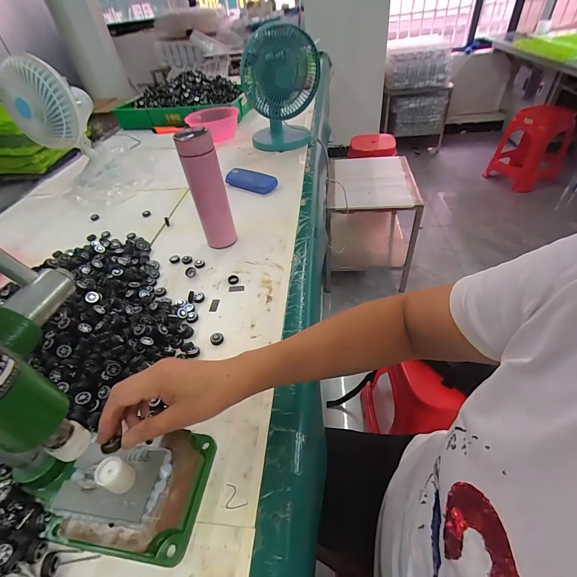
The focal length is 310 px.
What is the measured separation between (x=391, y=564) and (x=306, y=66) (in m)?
1.21

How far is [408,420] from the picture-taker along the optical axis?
2.656 ft

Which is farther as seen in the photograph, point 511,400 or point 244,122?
point 244,122

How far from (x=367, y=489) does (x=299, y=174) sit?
83.7 centimetres

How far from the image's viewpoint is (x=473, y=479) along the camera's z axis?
223 millimetres

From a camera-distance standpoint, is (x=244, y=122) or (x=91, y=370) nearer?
(x=91, y=370)

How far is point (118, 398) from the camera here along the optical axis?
0.29m

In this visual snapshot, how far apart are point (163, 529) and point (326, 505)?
328mm

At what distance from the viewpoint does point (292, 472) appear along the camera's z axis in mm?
343

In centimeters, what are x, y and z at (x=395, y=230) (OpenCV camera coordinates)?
(62.0, -33.5, 180.2)

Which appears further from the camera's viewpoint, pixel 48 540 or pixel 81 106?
pixel 81 106

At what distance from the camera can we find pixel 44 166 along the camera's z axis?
1813 mm

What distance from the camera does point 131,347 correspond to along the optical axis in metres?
0.44

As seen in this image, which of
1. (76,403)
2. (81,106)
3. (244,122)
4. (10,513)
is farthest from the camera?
(244,122)

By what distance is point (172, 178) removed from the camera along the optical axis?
103.8 cm

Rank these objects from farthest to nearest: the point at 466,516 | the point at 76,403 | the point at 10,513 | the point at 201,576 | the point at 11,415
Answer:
the point at 76,403
the point at 10,513
the point at 201,576
the point at 466,516
the point at 11,415

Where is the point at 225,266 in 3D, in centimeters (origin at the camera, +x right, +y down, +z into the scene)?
(-12.2, -4.3, 60.5)

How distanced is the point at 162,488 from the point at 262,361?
15.8 cm

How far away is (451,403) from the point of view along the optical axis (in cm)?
72.2

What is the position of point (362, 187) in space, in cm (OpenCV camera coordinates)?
(33.4, -45.6, 140.9)

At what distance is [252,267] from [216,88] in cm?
110.3

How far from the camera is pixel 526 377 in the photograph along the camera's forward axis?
0.21 metres

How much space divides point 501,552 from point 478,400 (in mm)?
91
